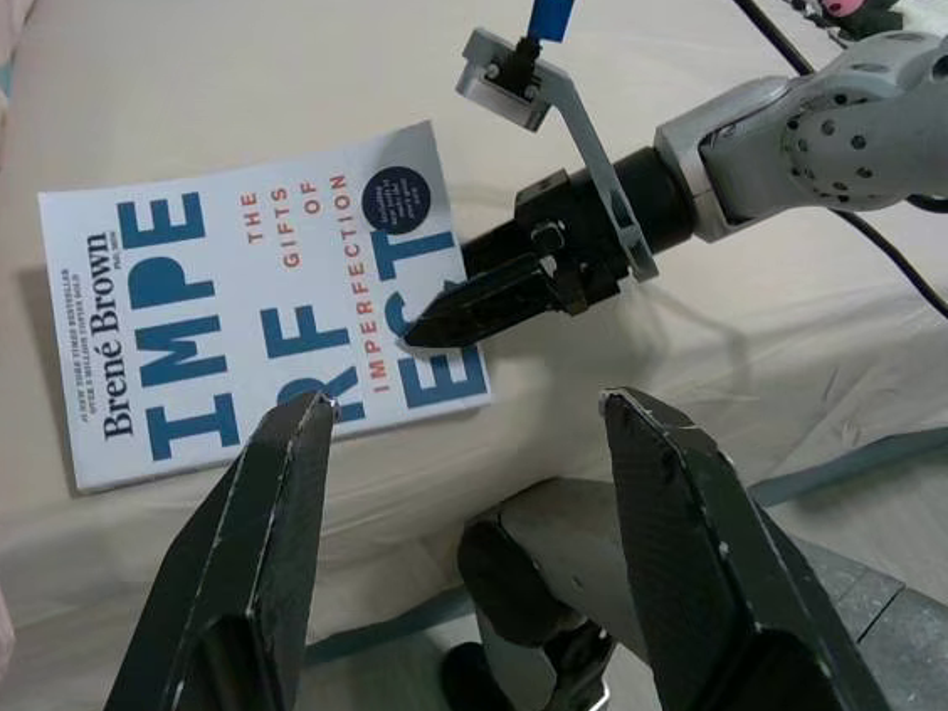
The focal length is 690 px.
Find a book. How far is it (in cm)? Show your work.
Pixel: (261, 325)
Edges: (58, 344), (463, 268)
Apparent size = √((463 − 58)² + (344 − 268)²) = 412 px
Actual size ≈ 18.5 cm
Depth = focal length × actual size / apparent size = 690 × 18.5 / 412 = 31.0 cm
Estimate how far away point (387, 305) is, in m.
0.323
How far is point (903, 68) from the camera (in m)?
0.233
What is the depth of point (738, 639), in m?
0.069
